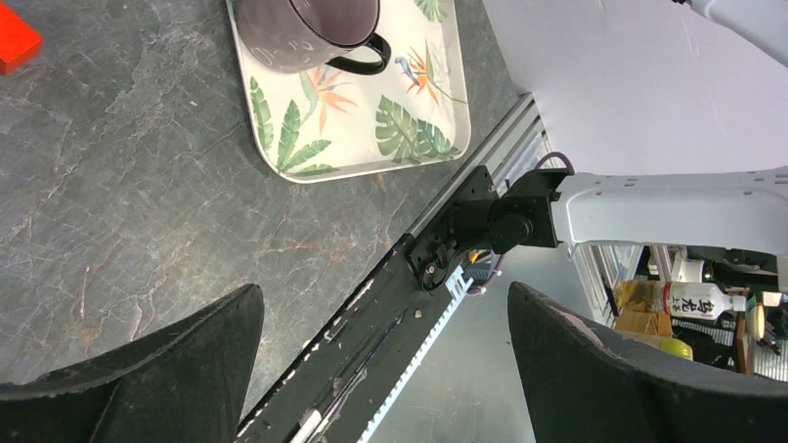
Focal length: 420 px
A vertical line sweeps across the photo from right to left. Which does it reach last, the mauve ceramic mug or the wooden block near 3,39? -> the wooden block
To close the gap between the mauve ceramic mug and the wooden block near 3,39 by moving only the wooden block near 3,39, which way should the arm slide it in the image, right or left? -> right
